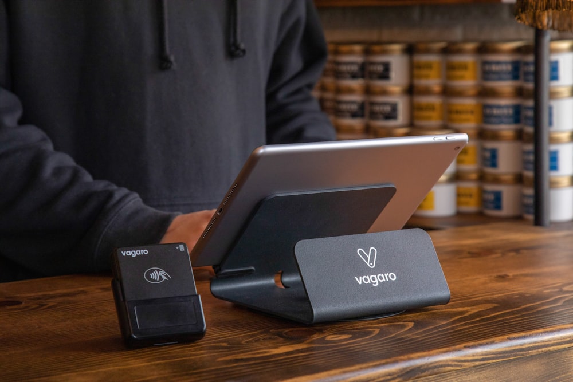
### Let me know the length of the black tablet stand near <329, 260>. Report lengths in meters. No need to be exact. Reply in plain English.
It's about 0.2 metres long.

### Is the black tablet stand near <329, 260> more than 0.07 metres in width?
Yes.

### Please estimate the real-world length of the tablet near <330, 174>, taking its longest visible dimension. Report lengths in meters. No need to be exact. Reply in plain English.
0.3 metres end to end.

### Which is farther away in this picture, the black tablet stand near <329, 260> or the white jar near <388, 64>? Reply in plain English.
The white jar is further.

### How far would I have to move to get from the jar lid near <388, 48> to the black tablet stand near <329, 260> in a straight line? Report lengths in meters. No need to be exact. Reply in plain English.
Approximately 0.8 metres.

